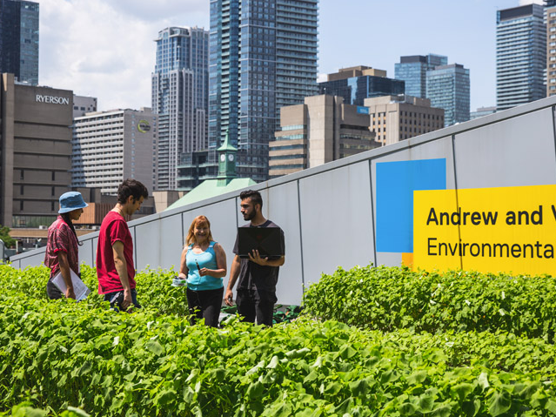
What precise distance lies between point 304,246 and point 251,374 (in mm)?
9588

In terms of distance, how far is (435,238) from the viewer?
1129cm

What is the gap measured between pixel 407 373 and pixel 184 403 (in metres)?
1.14

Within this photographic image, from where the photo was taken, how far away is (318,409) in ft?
10.6

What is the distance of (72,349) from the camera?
455cm

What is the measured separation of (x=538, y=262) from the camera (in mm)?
10165

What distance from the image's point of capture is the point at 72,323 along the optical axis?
5057 mm

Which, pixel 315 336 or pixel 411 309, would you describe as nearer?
pixel 315 336

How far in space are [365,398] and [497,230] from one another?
7795 mm

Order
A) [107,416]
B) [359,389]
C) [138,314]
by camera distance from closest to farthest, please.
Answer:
1. [359,389]
2. [107,416]
3. [138,314]

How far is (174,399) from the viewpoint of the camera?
377cm

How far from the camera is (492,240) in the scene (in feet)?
34.9

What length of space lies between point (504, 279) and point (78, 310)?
497 cm

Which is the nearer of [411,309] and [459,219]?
[411,309]

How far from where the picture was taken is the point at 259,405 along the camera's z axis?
358cm

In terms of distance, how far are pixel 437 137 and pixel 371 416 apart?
29.0 feet

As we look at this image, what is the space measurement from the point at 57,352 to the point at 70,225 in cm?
297

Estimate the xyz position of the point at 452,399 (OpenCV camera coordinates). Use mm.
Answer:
(766, 834, 3205)

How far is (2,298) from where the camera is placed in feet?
21.3

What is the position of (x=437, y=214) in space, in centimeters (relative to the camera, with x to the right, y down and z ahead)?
(247, 10, 1129)

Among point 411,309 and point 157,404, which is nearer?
point 157,404

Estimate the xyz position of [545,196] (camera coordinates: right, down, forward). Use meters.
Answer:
(3.78, -0.17, 10.21)

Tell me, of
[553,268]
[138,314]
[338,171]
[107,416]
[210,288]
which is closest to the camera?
[107,416]
